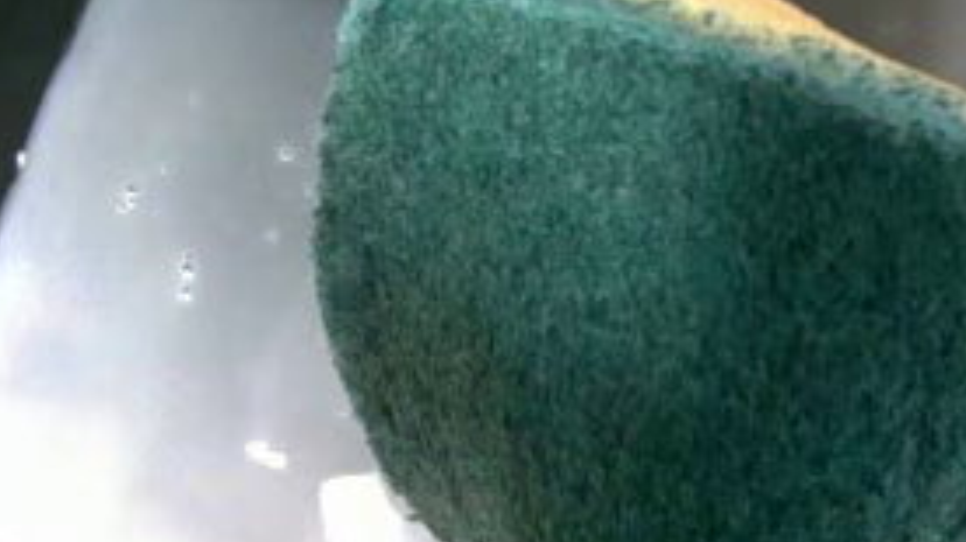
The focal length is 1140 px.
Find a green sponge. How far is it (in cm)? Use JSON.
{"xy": [750, 298], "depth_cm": 7.0}
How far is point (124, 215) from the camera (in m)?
0.227
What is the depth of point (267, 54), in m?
0.223
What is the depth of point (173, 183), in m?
0.226
